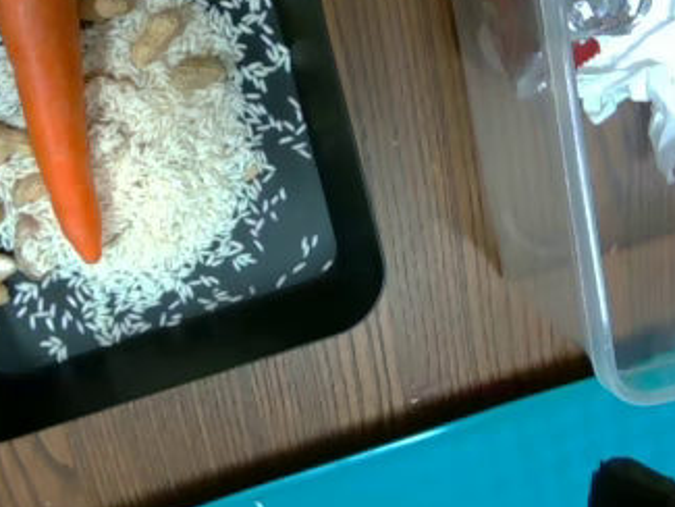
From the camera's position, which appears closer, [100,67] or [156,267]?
[100,67]

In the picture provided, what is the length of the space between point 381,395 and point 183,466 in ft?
0.335

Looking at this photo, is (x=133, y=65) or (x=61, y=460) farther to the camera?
(x=61, y=460)

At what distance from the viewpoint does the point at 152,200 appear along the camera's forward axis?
0.898 feet

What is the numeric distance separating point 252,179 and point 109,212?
62mm

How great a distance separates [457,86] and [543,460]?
20.0 cm

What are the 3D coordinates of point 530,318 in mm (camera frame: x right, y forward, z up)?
(94, 345, -32)

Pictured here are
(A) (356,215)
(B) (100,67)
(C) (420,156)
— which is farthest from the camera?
(C) (420,156)

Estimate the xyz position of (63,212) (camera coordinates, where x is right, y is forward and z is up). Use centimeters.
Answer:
(-10.6, 25.3, 1.6)

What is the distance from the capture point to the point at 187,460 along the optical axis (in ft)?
1.059

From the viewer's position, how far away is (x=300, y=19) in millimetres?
266

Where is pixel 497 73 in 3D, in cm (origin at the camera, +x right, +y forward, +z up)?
(6.5, 28.3, 7.4)

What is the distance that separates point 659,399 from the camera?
0.241 m

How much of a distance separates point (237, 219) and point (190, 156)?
1.38 inches

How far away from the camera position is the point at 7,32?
226 millimetres

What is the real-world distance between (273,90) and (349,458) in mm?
181

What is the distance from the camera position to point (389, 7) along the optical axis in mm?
286

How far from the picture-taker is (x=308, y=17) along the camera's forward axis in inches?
10.31

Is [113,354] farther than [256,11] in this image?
Yes

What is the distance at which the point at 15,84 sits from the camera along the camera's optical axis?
254 millimetres

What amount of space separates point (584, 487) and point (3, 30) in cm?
35.7

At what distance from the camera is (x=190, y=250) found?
28.9cm

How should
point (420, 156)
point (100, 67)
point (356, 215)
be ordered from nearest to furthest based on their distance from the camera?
point (100, 67), point (356, 215), point (420, 156)
